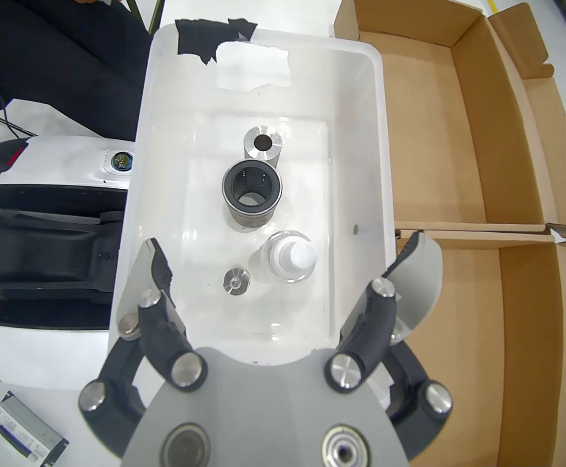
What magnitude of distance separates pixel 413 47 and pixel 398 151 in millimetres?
188

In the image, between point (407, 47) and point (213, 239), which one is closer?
point (213, 239)

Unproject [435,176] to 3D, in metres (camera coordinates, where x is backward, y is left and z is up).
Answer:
(-0.273, -0.213, 0.060)

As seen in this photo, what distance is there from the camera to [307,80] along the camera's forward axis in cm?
21.5

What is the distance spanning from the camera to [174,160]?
9.06 inches

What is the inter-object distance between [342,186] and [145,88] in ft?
0.673

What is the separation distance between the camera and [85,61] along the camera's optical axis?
1.328 feet

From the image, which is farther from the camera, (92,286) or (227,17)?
(92,286)

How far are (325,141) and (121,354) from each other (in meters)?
0.275

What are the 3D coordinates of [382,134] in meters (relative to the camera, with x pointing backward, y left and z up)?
(-0.170, -0.087, 0.072)

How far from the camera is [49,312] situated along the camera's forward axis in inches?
17.38

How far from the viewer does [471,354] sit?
0.786ft

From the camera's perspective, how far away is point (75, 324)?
411 millimetres

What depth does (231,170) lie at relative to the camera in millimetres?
183

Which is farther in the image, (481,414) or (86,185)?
(86,185)

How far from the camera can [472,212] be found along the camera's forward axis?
0.270m

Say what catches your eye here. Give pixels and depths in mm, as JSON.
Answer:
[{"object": "cap", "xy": [288, 260], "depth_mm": 108}, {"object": "sleeve", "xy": [251, 194], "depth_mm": 248}, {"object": "cylinder", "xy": [263, 146], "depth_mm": 212}, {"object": "bin", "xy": [375, 132], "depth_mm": 175}]

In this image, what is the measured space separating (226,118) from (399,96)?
0.244 m
